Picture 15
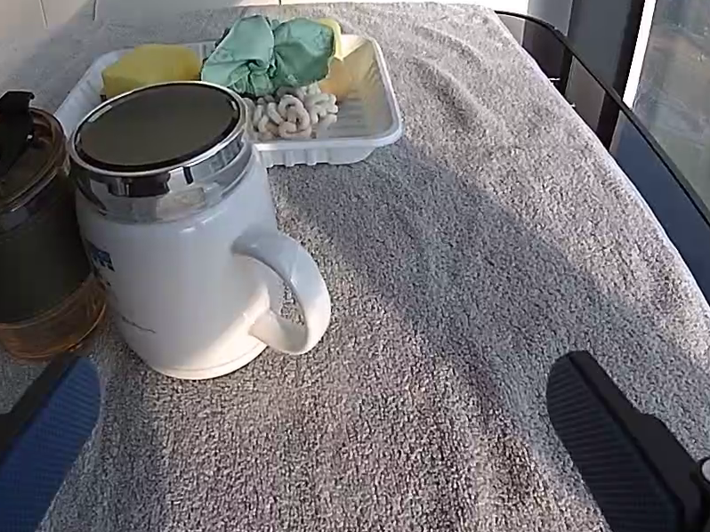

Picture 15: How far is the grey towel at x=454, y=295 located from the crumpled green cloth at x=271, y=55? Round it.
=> Around 22 centimetres.
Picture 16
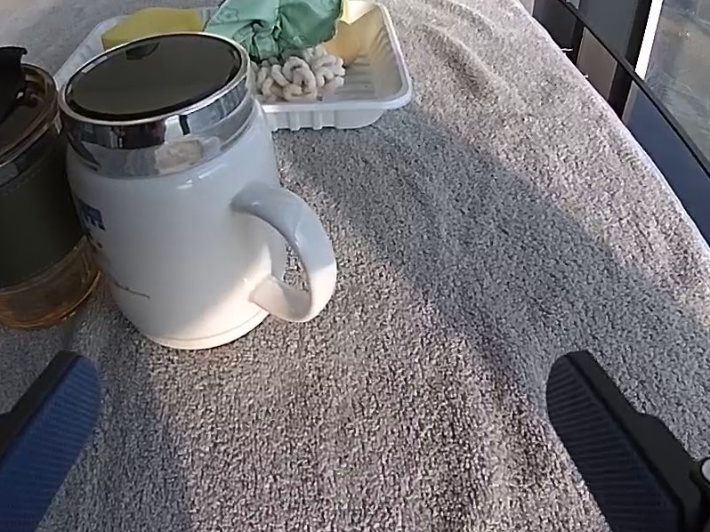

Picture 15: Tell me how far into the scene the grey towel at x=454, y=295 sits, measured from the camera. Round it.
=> 29 centimetres.
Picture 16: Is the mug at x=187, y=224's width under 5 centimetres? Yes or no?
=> No
